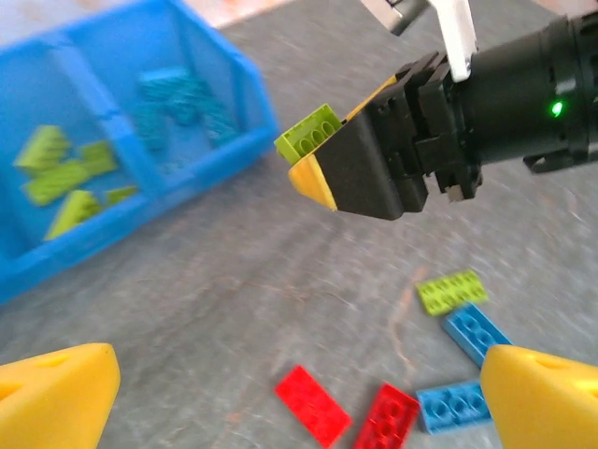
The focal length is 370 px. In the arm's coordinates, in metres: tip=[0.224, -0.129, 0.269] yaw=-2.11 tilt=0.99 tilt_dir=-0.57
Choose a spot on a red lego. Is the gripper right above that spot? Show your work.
Red lego: at (300, 392)
Going straight down, the gripper lands at: (290, 421)
Gap right in the picture ~ 0.008 m
Gap up in the picture ~ 0.021 m
Picture right, in the arm's axes = (cos(yaw), sin(yaw)) = (cos(-2.11), sin(-2.11)) = (-0.513, -0.858)
Picture up, in the arm's axes = (-sin(yaw), cos(yaw)) = (0.858, -0.513)
Move = gap right * picture right + gap up * picture up = 0.008 * (-0.513, -0.858) + 0.021 * (0.858, -0.513) = (0.014, -0.018) m
Target = tip + move = (0.224, -0.129) + (0.014, -0.018) = (0.238, -0.147) m
Distance to move = sqrt(0.014**2 + (-0.018)**2) = 0.023 m
Lined up (within 0.02 m)? 0.023 >= 0.02, so no
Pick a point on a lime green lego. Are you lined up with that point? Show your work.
Lime green lego: at (308, 135)
Going straight down, the gripper lands at: (290, 421)
Gap right in the picture ~ 0.011 m
Gap up in the picture ~ 0.157 m
Picture right, in the arm's axes = (cos(yaw), sin(yaw)) = (cos(-2.11), sin(-2.11)) = (-0.513, -0.858)
Picture up, in the arm's axes = (-sin(yaw), cos(yaw)) = (0.858, -0.513)
Move = gap right * picture right + gap up * picture up = 0.011 * (-0.513, -0.858) + 0.157 * (0.858, -0.513) = (0.129, -0.090) m
Target = tip + move = (0.224, -0.129) + (0.129, -0.090) = (0.353, -0.219) m
Distance to move = sqrt(0.129**2 + (-0.090)**2) = 0.157 m
Lined up (within 0.02 m)? 0.157 >= 0.02, so no
